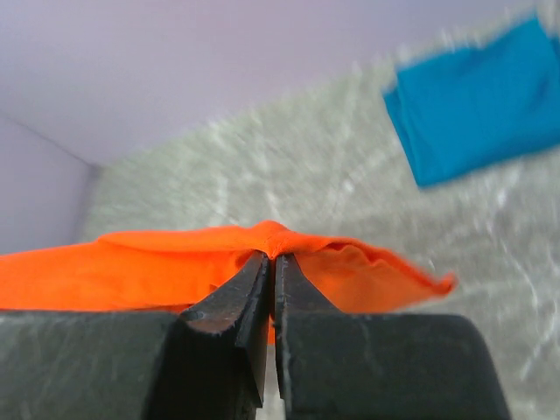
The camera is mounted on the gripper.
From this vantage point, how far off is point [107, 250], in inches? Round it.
11 in
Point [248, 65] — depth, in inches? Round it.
27 in
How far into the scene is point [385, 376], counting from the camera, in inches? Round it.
1 in
